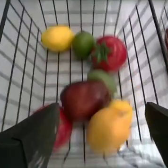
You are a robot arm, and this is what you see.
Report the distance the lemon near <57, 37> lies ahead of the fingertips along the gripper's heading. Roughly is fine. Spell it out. Two hundred twenty millimetres
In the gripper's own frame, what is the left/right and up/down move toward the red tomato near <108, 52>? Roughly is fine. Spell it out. Right: twenty-seven millimetres; up: eleven millimetres
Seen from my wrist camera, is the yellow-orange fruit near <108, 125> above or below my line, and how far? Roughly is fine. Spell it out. Down: sixty-five millimetres
